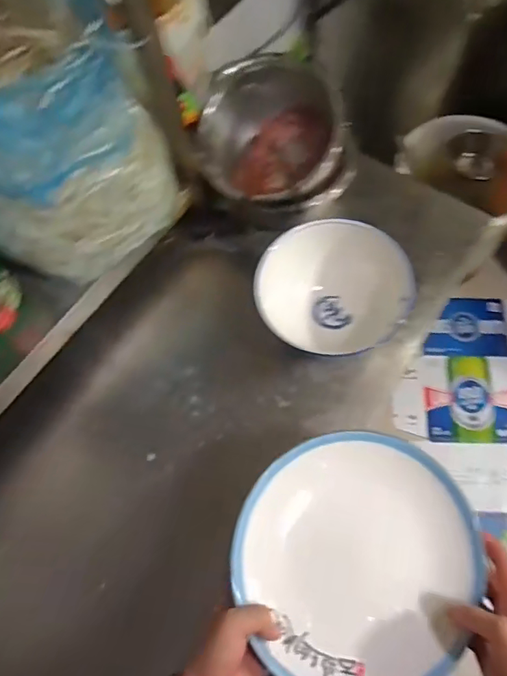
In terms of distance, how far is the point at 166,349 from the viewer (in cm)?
83.8

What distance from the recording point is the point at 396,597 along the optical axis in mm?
465

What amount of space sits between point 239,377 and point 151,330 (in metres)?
0.199

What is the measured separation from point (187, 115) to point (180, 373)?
14.92 inches

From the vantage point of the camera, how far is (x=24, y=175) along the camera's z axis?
1.716 feet

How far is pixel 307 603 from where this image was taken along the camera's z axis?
46.6cm

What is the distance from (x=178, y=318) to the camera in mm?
842

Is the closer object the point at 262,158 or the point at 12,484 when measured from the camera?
the point at 12,484

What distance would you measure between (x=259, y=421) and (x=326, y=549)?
0.263m

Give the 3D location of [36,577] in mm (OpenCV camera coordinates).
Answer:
(-304, 343, 742)

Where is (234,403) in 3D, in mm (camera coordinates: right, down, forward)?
(-24, 96, 719)

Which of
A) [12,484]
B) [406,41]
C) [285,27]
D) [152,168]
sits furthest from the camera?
[285,27]

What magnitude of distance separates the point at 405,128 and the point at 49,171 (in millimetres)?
1119

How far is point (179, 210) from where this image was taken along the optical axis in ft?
2.562

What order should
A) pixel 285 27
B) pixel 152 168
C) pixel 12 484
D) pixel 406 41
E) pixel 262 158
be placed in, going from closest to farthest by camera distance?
pixel 152 168
pixel 12 484
pixel 262 158
pixel 406 41
pixel 285 27

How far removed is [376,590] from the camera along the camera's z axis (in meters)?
0.469

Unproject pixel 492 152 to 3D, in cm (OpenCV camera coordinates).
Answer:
(68.0, -52.4, 134.7)

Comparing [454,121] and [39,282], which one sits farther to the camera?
[454,121]

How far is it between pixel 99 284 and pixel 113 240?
7.8cm

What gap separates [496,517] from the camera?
1261mm

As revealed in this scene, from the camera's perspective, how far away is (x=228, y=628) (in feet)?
1.407

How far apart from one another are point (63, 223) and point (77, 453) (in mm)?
342

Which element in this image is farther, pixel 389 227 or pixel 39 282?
pixel 389 227
